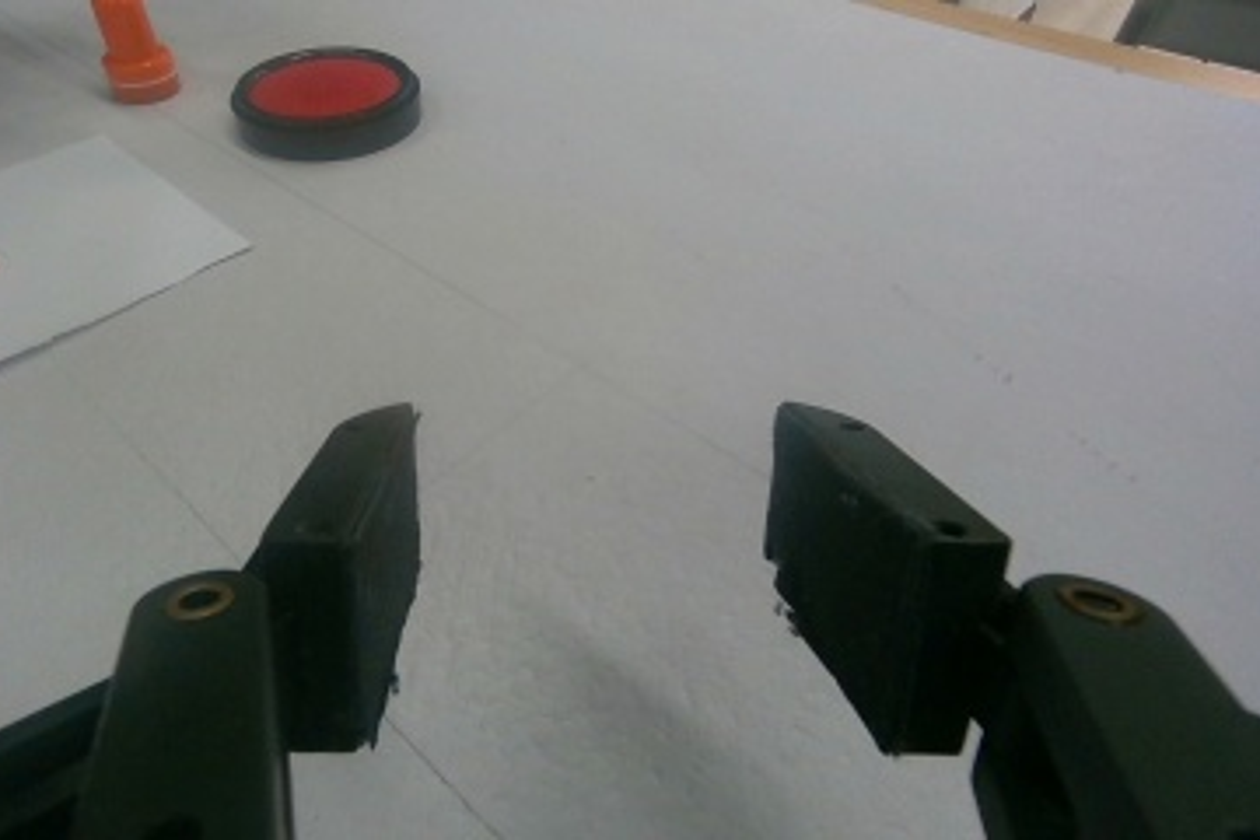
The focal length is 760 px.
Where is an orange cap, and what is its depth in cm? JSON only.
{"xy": [138, 61], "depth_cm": 29.2}
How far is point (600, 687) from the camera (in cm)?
13.6
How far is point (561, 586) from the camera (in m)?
0.15
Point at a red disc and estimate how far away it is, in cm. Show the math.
Pixel: (323, 89)
Edges: (253, 87), (400, 87)
Size in pixels = 400 − 253 = 147 px
Actual size ≈ 5.5 cm
Depth = focal length × actual size / size in pixels = 760 × 5.5 / 147 = 28.4 cm
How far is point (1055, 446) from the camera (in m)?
0.17
